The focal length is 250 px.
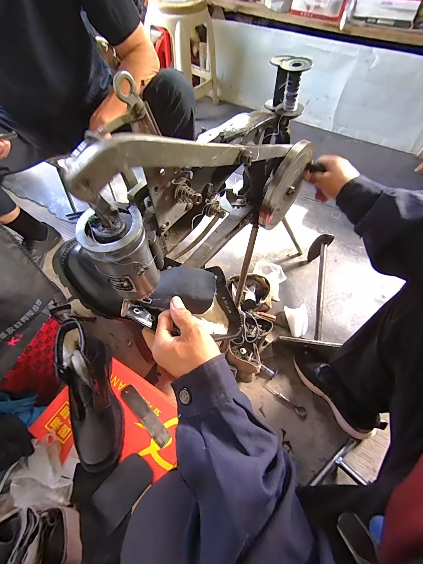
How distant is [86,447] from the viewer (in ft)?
1.604

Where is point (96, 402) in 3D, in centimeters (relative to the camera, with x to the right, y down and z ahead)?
(-23.3, 24.4, 50.1)

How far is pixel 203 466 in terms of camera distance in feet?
0.787

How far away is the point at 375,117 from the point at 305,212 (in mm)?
690

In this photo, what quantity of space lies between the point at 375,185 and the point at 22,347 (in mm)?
759

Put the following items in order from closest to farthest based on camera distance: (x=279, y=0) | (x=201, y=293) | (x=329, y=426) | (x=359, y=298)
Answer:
(x=201, y=293) → (x=329, y=426) → (x=359, y=298) → (x=279, y=0)

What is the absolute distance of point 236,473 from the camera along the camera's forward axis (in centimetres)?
22.9

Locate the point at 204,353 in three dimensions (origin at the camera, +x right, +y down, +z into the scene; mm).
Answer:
(-9, 89, 307)

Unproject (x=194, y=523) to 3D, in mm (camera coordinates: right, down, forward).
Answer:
(-16, 239, 245)

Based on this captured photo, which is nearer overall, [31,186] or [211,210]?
[211,210]

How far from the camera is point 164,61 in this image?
1469 mm

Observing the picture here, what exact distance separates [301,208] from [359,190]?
72.6 centimetres

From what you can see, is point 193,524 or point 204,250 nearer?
point 193,524

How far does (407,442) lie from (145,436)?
48.8cm

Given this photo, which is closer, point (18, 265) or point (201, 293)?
point (201, 293)

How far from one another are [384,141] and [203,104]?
3.524 feet

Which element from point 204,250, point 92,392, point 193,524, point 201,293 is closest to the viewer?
point 193,524

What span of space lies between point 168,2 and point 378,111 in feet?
3.565

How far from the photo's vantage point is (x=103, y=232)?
22.1 cm

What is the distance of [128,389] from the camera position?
601 millimetres

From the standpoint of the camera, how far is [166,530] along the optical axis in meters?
0.275

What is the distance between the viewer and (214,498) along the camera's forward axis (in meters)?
0.233

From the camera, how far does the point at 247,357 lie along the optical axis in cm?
71.3
